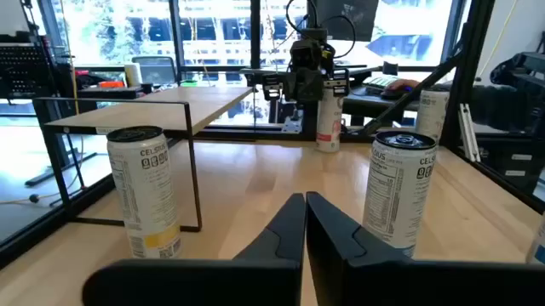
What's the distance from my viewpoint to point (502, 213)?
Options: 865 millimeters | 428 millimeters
428 millimeters
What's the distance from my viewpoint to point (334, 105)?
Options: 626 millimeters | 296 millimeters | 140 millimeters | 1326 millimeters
626 millimeters
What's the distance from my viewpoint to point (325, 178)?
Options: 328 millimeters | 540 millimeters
540 millimeters
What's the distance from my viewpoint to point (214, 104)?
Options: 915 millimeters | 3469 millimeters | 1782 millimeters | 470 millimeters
470 millimeters
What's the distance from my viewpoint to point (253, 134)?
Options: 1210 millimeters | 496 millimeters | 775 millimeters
775 millimeters
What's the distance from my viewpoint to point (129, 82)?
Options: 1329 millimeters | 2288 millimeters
2288 millimeters
